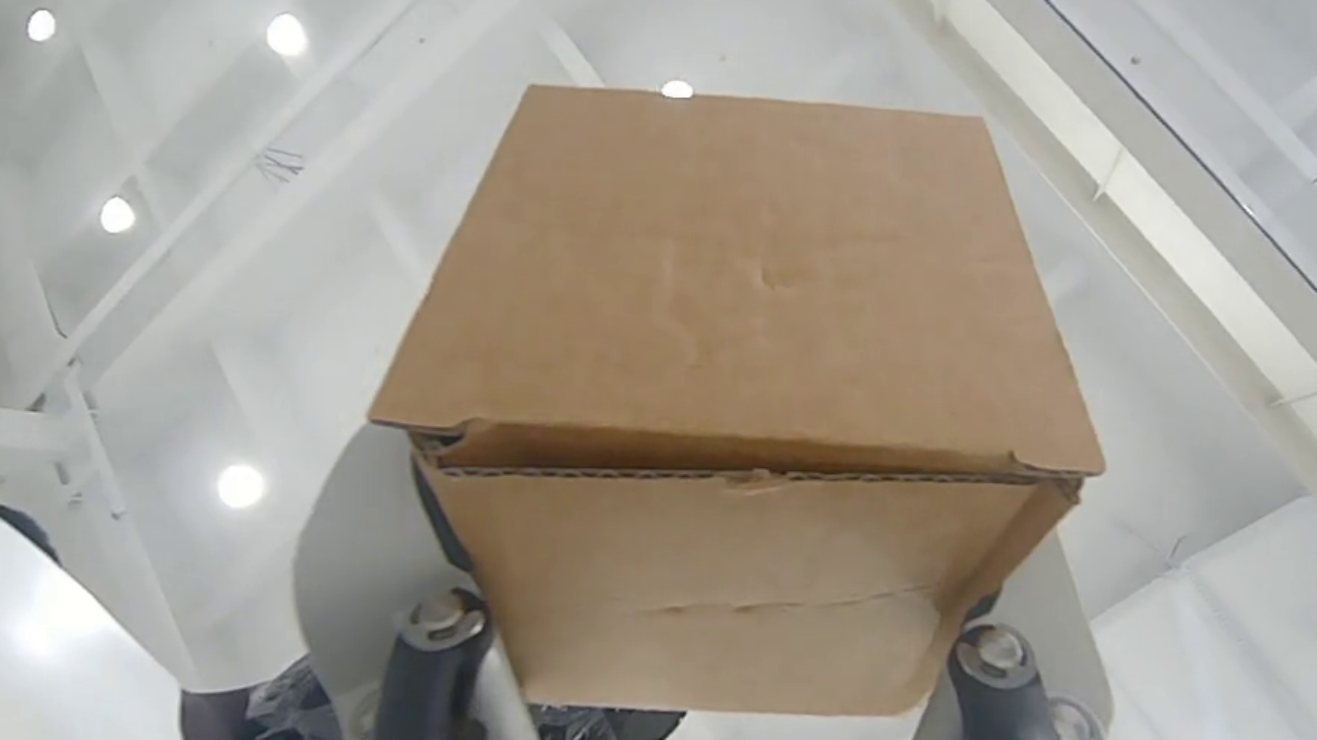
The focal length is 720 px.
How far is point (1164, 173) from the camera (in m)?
3.960
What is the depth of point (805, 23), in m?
4.994
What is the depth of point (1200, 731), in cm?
422.0
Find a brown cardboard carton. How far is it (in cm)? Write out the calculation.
Location: (733, 385)
Endpoints: (383, 386), (1088, 420)
Size in the image = √((1088 − 383)² + (420 − 386)²) = 706 px
Real size ≈ 8.2 cm
Distance = focal length × real size ÷ size in the image = 720 × 8.2 ÷ 706 = 8.4 cm
